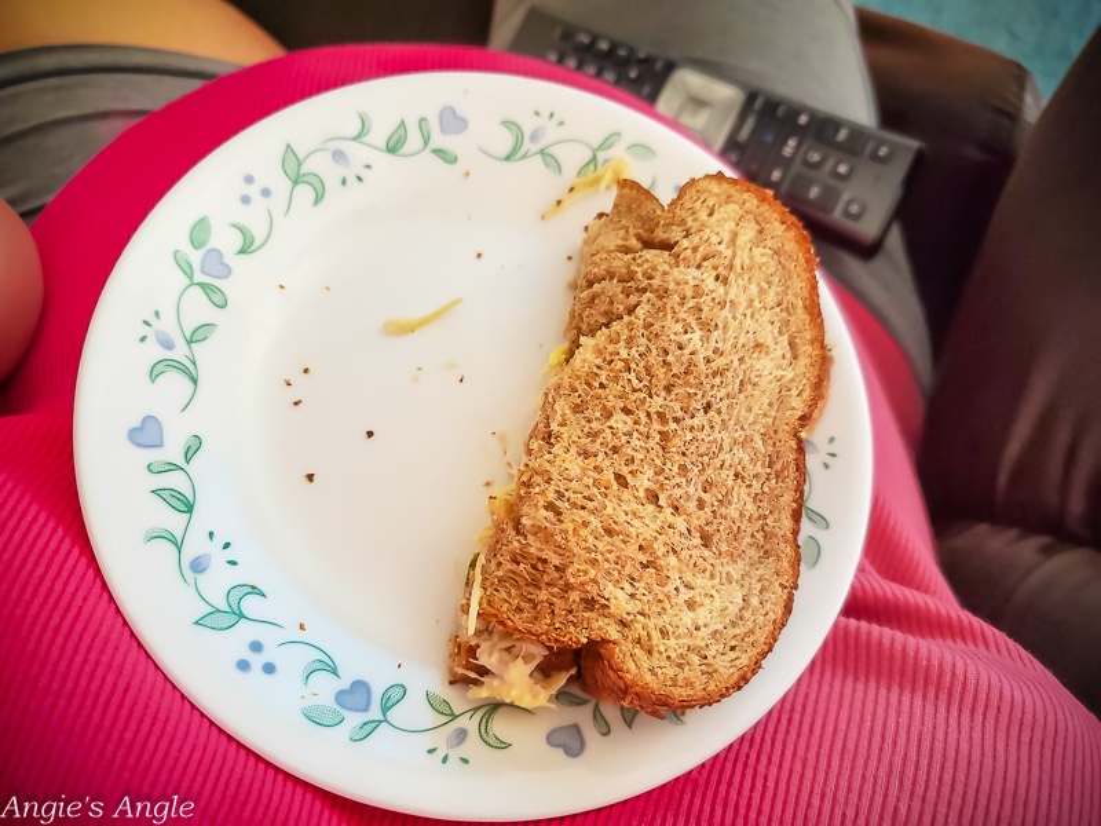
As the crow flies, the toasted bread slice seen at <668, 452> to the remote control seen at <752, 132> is 15.2 cm.
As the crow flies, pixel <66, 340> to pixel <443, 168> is 12.5 cm.
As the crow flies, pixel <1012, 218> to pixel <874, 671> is 16.5 cm.
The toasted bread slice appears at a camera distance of 24.5 cm.
